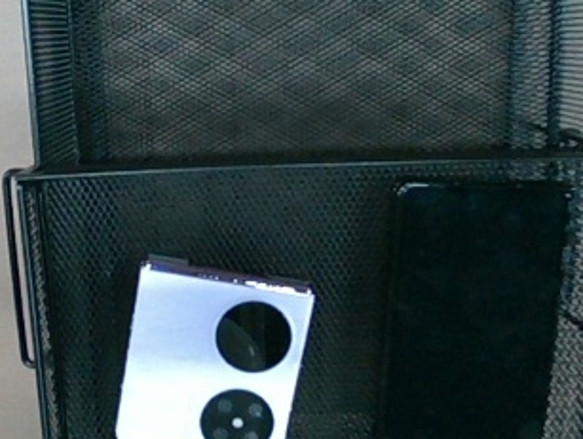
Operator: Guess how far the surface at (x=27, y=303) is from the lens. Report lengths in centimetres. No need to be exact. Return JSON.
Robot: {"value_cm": 29}
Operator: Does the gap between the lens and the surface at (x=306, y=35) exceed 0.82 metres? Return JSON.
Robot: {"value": false}
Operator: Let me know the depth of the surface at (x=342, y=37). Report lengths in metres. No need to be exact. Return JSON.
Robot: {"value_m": 0.43}
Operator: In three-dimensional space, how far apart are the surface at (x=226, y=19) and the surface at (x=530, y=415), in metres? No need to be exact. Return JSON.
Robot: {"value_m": 0.26}
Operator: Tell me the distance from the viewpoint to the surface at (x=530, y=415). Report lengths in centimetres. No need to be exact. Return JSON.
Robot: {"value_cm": 33}
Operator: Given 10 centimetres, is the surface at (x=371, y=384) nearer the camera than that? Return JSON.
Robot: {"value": false}
